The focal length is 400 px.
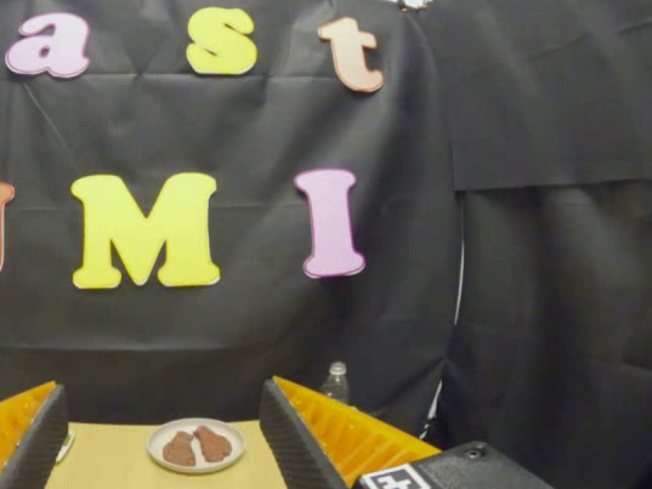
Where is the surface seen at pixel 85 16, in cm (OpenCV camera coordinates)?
(-58.9, -74.9, 76.7)

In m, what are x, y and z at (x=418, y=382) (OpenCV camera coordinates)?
(0.331, 0.474, 1.156)

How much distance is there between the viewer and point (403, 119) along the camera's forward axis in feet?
3.859

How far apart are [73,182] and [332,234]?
671 mm

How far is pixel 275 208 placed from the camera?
991 millimetres

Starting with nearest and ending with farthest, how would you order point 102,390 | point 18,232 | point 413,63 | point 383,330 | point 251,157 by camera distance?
point 18,232
point 102,390
point 251,157
point 383,330
point 413,63

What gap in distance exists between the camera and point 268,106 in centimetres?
101.3

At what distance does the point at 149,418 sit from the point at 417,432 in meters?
0.871

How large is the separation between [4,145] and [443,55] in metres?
1.416

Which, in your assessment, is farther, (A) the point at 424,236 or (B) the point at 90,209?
(A) the point at 424,236

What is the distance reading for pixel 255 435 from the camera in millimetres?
769

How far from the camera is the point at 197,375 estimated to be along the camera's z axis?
2.875ft

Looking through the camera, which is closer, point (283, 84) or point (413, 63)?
point (283, 84)

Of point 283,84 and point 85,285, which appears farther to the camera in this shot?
point 283,84

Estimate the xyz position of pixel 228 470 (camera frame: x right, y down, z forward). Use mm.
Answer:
(-136, 496, 630)

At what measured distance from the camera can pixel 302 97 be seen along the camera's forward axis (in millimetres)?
1052

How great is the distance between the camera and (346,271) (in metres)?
1.050

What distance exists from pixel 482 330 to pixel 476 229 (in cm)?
32.8

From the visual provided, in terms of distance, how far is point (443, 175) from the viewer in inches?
47.78

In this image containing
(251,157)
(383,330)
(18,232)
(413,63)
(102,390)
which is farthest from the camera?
(413,63)

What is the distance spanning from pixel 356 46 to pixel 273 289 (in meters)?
0.916

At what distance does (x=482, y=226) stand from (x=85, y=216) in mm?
1103

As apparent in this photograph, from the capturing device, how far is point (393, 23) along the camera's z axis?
4.081ft
